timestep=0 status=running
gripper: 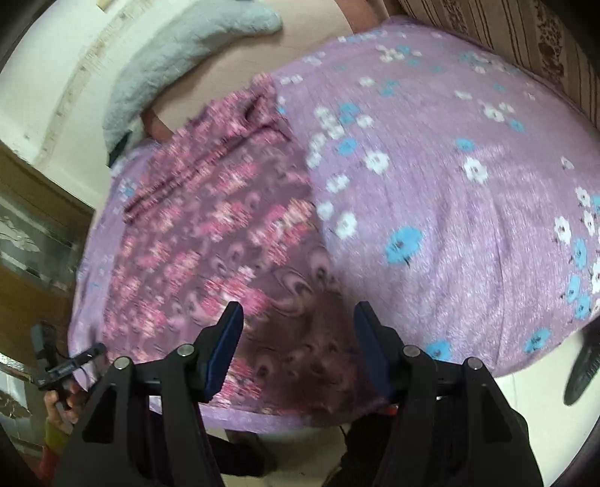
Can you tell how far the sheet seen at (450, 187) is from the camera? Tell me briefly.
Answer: Somewhere near 14.7 cm.
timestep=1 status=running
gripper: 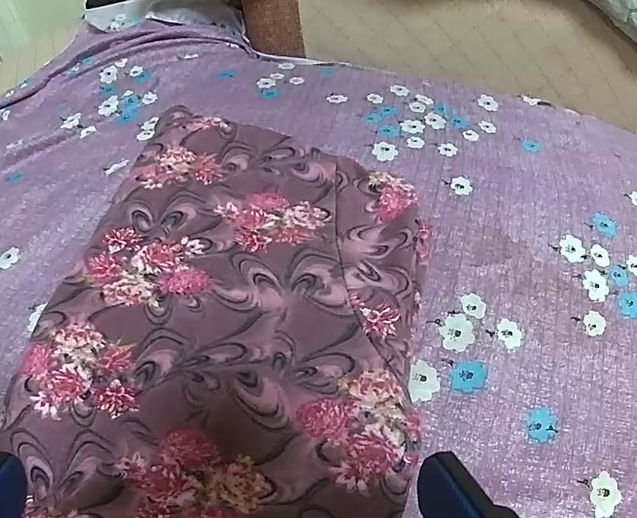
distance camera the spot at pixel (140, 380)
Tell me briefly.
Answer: Depth: 21.2 cm.
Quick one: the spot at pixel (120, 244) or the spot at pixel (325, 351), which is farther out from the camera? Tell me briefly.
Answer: Farther: the spot at pixel (120, 244)
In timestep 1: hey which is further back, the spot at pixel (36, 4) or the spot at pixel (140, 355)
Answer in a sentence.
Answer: The spot at pixel (36, 4) sits farther back.
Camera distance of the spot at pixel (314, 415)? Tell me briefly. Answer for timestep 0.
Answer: About 13.8 cm from the camera.
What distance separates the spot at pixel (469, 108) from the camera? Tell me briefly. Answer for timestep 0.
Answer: Somewhere near 16.5 cm.
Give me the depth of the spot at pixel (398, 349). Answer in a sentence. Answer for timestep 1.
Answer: I'd say 22.4 cm.
